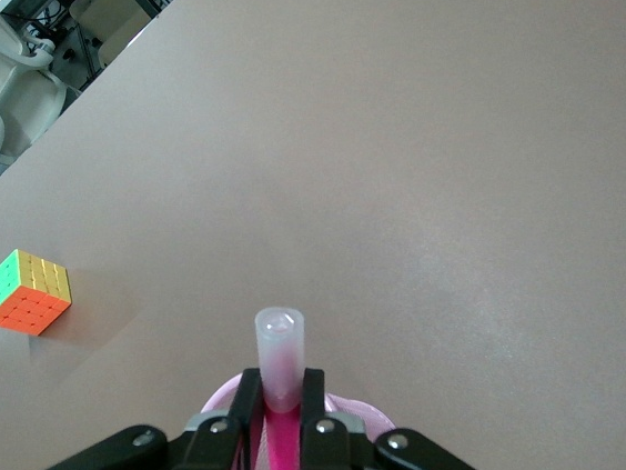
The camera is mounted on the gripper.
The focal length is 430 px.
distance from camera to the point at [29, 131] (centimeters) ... 144.2
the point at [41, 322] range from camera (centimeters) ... 46.2
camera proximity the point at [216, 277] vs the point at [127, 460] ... point at [127, 460]
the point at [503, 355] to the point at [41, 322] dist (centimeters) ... 46.3
